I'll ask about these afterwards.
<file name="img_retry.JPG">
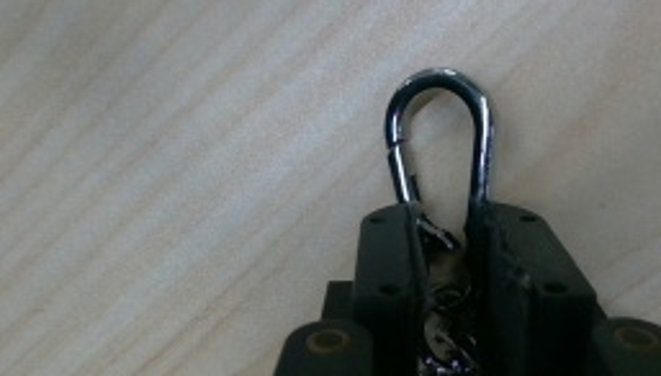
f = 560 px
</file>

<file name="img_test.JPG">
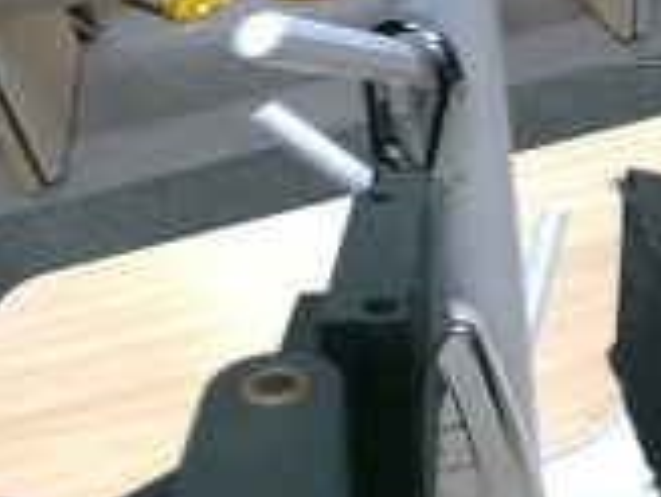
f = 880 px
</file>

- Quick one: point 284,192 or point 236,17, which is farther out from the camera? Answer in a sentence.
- Point 236,17 is more distant.
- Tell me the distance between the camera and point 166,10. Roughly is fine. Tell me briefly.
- Depth: 2297mm.
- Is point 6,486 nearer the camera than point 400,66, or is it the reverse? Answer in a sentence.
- Point 400,66 is the nearer one.
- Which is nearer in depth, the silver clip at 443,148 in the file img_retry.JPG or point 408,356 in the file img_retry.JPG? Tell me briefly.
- Point 408,356 in the file img_retry.JPG.
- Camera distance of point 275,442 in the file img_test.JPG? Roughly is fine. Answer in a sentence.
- The depth is 65mm.
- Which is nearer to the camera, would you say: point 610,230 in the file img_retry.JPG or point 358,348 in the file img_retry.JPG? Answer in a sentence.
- Point 358,348 in the file img_retry.JPG is closer.
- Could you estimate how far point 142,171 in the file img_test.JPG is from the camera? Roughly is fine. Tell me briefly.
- Looks like 1776mm.
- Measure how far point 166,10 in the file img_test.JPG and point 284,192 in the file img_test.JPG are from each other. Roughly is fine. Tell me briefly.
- ~886mm
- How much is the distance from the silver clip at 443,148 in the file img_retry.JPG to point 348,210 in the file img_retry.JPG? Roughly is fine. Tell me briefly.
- Estimated: 23mm.
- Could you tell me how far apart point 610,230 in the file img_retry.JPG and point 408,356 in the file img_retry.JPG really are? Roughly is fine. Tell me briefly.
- Around 55mm.
